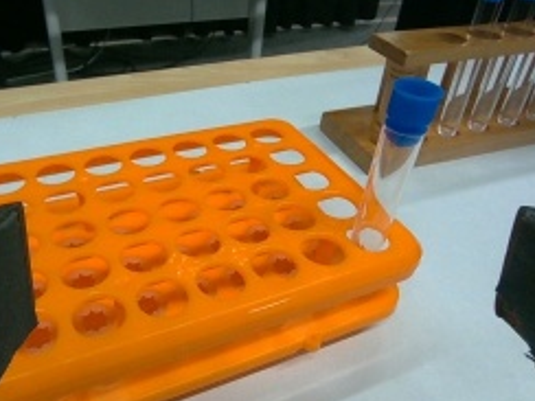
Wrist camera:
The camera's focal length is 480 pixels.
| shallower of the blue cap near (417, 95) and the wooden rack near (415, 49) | The blue cap. |
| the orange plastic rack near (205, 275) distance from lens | 0.18 meters. |
